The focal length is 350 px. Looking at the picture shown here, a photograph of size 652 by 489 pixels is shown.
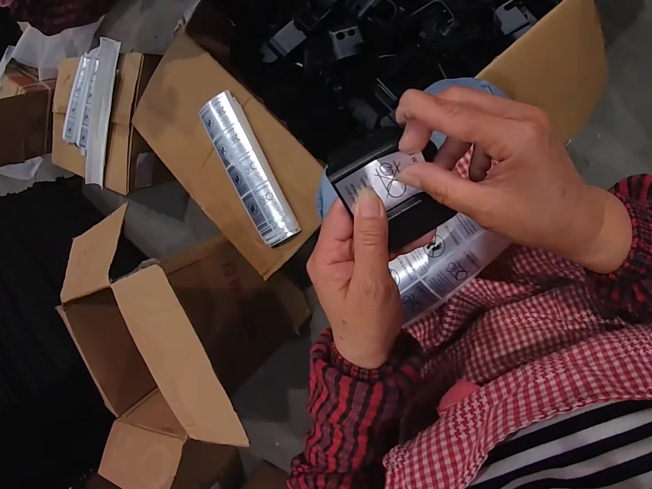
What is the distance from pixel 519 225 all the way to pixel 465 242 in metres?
0.16

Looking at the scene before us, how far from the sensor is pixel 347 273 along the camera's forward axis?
22.9cm

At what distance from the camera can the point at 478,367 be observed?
0.32 metres

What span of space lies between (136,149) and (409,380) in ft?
2.60

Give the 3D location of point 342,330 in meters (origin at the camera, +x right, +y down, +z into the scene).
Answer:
(0.011, 0.058, 0.231)

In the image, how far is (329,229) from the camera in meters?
0.23

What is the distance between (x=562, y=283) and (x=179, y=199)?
1069mm

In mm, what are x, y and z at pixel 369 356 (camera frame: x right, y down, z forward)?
(30, 78, 235)

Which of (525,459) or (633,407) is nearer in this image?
(633,407)

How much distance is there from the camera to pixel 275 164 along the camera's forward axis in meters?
0.59

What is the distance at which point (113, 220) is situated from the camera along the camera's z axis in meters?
0.55

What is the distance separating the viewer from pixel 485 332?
1.098 ft

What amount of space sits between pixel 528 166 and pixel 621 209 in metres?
0.09

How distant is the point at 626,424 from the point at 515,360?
0.17 meters

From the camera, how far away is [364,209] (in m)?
0.22

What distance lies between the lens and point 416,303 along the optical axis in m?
0.37

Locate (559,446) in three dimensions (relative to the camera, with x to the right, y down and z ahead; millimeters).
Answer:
(147, 129, 160)

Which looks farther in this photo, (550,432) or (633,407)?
(550,432)

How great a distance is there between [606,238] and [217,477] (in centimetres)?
160.5

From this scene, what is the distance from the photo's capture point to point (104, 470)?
534 mm
